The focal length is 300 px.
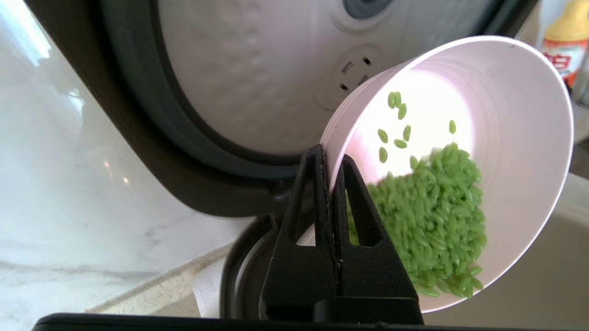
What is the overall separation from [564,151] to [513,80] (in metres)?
0.04

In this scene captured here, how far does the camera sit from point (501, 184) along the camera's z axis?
176mm

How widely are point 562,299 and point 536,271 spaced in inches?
0.95

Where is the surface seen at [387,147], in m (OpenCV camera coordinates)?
(0.055, -0.013, 0.180)

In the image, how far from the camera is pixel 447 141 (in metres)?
0.19

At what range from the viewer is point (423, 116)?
0.18m

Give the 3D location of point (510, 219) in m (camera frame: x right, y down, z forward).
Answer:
(0.122, 0.029, 0.169)

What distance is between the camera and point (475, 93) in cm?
16.9

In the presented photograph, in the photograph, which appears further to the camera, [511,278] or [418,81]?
[511,278]

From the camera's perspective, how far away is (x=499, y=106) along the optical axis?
0.16m

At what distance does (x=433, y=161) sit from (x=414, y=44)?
0.09 metres

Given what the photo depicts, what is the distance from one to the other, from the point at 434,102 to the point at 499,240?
8.8 centimetres

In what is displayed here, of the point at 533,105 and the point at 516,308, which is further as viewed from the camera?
the point at 516,308

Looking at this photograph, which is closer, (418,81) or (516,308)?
(418,81)

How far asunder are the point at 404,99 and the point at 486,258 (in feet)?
0.34

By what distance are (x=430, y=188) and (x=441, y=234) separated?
27 millimetres

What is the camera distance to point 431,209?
178 mm

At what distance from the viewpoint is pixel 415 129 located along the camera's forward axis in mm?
180

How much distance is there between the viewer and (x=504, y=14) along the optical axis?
0.22 meters

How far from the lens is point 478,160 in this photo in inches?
7.39

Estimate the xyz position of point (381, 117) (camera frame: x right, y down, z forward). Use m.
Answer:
(0.050, -0.029, 0.172)
